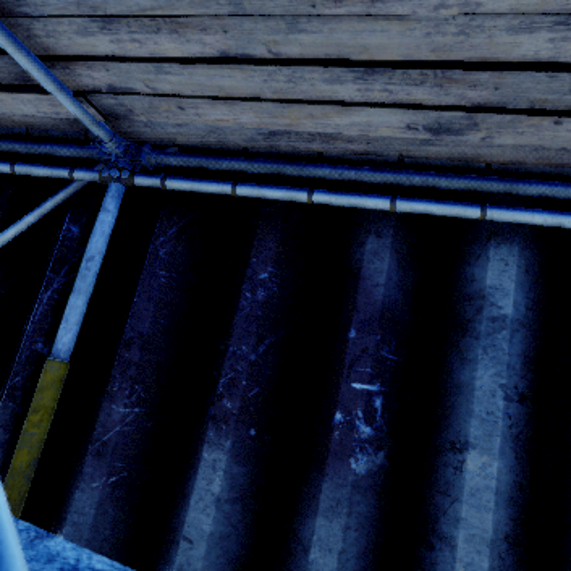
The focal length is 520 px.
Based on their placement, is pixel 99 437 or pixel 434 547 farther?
pixel 99 437

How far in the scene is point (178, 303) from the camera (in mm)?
2416

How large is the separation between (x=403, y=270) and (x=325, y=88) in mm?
847

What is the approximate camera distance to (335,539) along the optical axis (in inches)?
74.8

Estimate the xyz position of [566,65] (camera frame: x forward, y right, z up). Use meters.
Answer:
(1.39, 0.79, 0.62)

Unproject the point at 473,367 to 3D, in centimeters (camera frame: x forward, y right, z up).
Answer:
(195, 72, -31)

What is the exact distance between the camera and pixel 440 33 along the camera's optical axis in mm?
1357

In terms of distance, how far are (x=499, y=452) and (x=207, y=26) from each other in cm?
172

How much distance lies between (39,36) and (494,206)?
68.4 inches

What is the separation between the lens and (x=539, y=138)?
5.46 ft

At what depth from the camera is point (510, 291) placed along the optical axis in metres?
1.98

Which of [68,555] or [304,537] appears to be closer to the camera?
[68,555]

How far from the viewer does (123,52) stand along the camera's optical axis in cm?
176

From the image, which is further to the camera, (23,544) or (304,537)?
(304,537)

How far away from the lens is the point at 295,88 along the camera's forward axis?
68.1 inches

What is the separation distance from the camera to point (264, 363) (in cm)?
221

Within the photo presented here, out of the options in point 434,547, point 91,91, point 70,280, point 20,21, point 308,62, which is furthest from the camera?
point 70,280

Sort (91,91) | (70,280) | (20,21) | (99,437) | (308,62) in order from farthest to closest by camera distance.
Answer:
(70,280) > (99,437) > (91,91) > (20,21) > (308,62)

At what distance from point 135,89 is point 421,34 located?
1.11 meters

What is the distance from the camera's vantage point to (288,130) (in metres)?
2.01

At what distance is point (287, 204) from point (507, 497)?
146 centimetres

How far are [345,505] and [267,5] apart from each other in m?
1.68

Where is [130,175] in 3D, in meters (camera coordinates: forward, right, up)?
(2.43, -0.71, 0.52)
